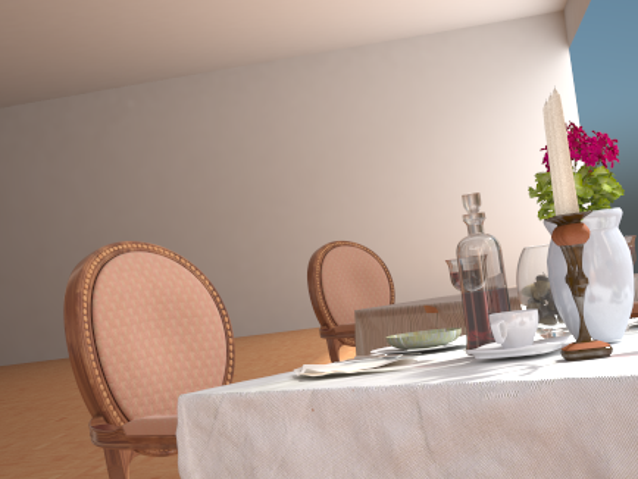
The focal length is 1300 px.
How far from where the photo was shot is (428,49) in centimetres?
1918

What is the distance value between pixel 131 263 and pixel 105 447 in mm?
408

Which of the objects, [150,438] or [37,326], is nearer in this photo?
[150,438]

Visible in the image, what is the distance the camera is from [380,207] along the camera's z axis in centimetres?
1924

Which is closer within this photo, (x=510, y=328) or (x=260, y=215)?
(x=510, y=328)

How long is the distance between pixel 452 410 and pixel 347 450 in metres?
0.18

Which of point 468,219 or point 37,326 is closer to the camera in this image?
point 468,219

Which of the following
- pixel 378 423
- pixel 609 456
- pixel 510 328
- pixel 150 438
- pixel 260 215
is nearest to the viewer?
pixel 609 456

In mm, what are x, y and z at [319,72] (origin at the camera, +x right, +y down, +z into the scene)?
(-3, -2452, 19361)

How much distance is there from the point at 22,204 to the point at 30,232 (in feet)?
1.48

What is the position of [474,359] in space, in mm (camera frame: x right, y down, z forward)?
(208, 163, 1817)

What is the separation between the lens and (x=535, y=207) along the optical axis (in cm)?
1899

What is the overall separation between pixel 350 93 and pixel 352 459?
58.5 feet

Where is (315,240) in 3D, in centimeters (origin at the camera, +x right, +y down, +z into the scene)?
(-7, 1, 1934)

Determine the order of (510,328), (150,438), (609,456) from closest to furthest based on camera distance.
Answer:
(609,456)
(510,328)
(150,438)

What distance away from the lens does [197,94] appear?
1958 cm

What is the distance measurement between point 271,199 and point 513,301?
15.6 meters

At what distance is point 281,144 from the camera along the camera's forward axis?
19410 millimetres

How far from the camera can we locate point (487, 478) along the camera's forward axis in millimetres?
1492

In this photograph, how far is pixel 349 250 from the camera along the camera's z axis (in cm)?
510

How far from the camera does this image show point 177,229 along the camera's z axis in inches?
771

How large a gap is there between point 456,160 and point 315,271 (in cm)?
1434

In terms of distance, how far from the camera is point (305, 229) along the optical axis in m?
19.4
